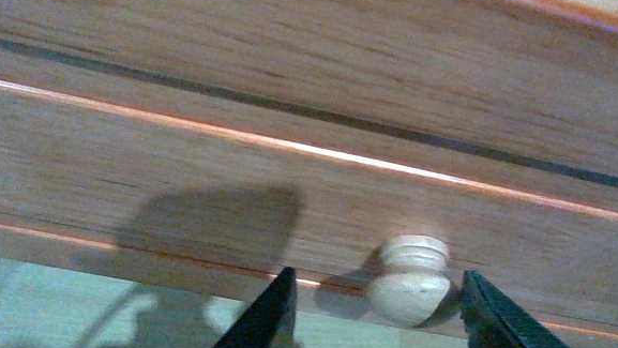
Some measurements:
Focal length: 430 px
From the lens, the round wooden knob near (412, 284) is about 9 centimetres away.
